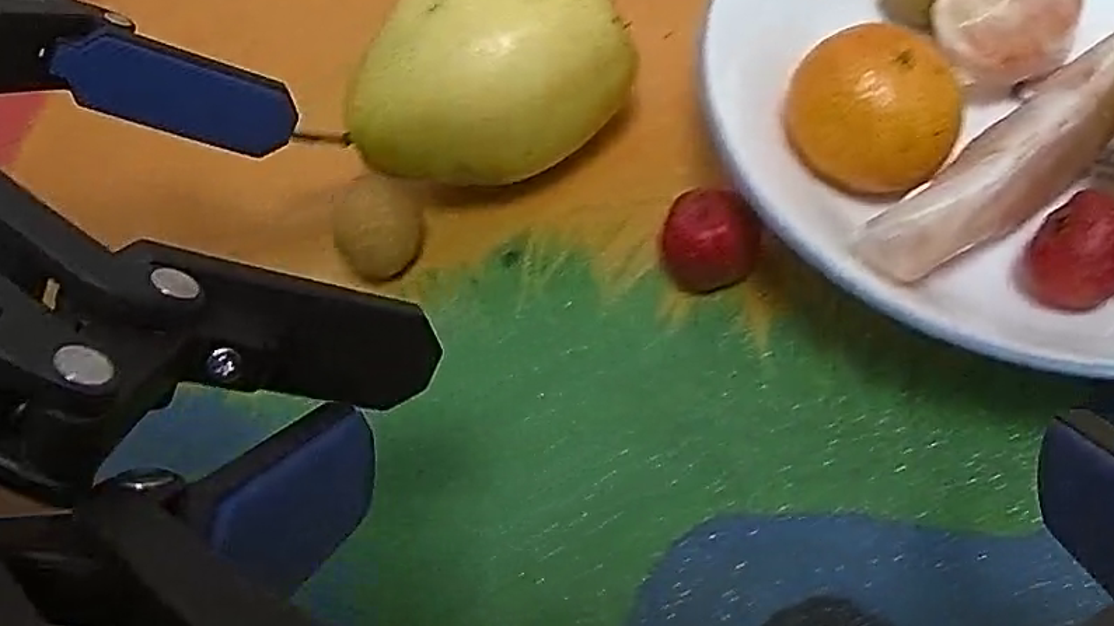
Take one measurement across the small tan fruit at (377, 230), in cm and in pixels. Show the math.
Physical size ≈ 2.7 cm
Opposite edges: (332, 208), (420, 252)
Apparent size = √((420 − 332)² + (252 − 208)²) = 98 px
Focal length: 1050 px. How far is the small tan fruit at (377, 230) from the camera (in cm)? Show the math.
Distance = focal length × physical size / apparent size = 1050 × 2.7 / 98 = 28.9 cm
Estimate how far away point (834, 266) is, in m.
0.208
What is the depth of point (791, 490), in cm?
22.0
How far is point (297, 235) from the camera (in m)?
0.296
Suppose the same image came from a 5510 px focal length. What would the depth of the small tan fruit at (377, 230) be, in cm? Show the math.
Distance = focal length × physical size / apparent size = 5510 × 2.7 / 98 = 151.8 cm
